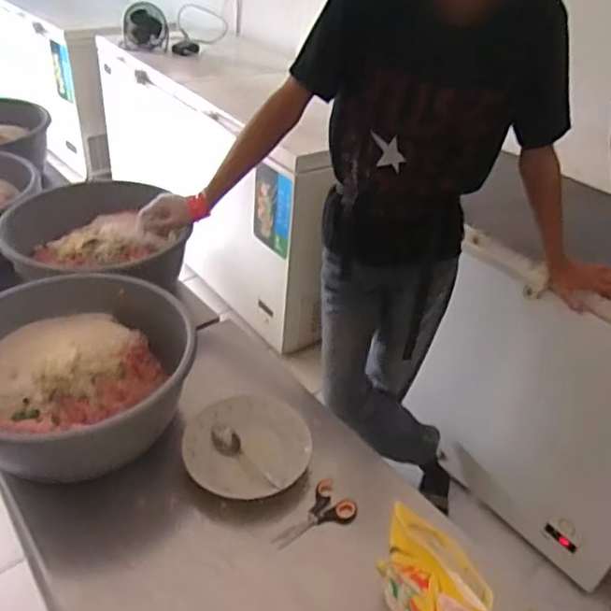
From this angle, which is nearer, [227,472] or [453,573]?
[453,573]

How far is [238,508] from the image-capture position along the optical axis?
85.6 centimetres

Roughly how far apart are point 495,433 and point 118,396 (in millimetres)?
1164

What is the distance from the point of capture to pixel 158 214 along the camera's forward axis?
1.210m

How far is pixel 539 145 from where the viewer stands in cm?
118.6

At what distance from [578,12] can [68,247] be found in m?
1.550

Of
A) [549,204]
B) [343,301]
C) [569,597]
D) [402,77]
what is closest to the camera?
[402,77]

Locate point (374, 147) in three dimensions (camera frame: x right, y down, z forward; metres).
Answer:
(0.136, -0.314, 1.164)

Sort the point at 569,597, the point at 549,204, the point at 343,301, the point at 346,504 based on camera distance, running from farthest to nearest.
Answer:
the point at 569,597
the point at 343,301
the point at 549,204
the point at 346,504

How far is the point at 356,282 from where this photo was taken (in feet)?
4.460

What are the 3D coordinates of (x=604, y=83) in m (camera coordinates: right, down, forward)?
(0.886, -0.656, 1.737)

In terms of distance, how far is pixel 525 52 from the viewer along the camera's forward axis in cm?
105.1

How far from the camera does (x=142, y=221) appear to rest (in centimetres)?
120.3

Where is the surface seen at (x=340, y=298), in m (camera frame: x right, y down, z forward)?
(0.083, -0.017, 1.397)

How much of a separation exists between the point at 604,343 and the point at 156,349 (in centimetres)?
100.9

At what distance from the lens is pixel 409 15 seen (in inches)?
39.81

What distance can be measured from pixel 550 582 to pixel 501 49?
142.4 cm

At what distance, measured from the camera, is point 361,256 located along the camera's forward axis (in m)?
1.316

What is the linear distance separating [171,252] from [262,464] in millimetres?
536

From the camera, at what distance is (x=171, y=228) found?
1.226 metres

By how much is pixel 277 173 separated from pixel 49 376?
3.866 feet

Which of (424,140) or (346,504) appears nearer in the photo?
(346,504)

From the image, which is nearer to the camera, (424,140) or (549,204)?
(424,140)
